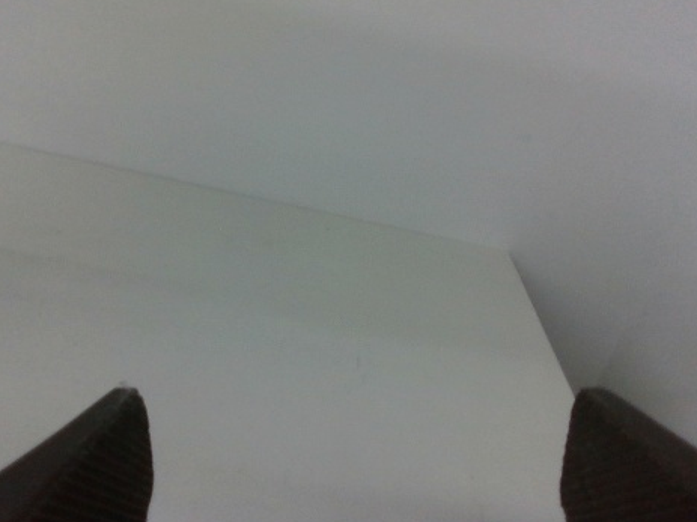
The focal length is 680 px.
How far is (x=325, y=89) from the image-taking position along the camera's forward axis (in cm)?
59.1

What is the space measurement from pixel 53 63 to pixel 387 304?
35.1 centimetres

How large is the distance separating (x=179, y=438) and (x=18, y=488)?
10.91 inches

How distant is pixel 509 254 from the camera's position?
671 mm

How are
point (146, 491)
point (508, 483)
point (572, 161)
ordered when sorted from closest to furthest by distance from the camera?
point (146, 491) → point (508, 483) → point (572, 161)

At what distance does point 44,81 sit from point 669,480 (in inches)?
23.97

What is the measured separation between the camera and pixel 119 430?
0.10 m

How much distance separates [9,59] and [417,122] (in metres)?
0.35

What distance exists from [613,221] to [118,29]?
1.570 ft

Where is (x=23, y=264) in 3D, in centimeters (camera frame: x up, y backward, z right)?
(-0.2, -43.8, -21.2)

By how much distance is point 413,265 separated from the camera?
0.59 meters

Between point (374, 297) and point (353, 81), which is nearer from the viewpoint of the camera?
point (374, 297)

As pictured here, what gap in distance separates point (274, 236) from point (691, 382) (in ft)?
1.24

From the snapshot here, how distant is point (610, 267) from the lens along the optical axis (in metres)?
0.68

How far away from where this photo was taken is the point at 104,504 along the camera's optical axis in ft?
0.32

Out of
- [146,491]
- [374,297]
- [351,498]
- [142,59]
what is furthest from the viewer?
[142,59]

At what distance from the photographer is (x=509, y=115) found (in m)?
0.60

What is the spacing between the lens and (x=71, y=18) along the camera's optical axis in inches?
21.89

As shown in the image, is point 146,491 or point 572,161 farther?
point 572,161

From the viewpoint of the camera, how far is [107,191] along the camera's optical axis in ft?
1.80

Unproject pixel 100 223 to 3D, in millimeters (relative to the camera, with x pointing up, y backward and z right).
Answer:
(28, -508, -187)

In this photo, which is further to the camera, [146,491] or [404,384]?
[404,384]

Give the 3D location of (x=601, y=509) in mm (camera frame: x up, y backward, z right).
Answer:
(-38, -107, 39)
